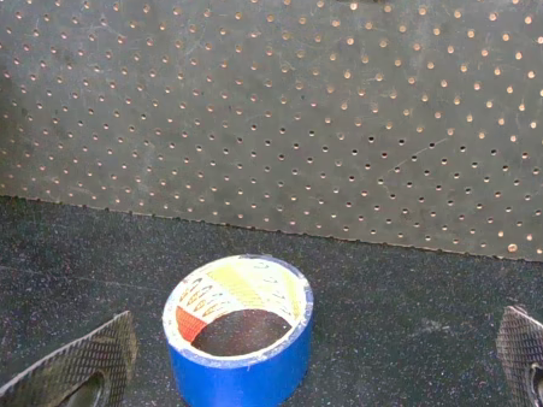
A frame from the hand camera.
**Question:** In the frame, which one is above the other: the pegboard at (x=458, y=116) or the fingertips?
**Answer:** The pegboard at (x=458, y=116)

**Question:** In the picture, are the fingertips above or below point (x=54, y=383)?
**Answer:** Above

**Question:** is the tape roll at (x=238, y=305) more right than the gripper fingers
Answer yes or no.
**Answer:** No

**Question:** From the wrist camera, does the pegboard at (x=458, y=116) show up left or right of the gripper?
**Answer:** right

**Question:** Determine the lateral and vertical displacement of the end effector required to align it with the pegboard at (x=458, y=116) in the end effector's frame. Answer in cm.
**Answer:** 10.8 to the right, then 2.1 down

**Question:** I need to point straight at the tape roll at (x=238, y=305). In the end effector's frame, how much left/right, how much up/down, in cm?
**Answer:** 6.3 to the left, then 14.2 down

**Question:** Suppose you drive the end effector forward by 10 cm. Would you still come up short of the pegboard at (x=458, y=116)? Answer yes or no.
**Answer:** Yes

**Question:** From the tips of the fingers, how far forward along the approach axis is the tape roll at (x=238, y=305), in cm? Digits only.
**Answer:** 14.9

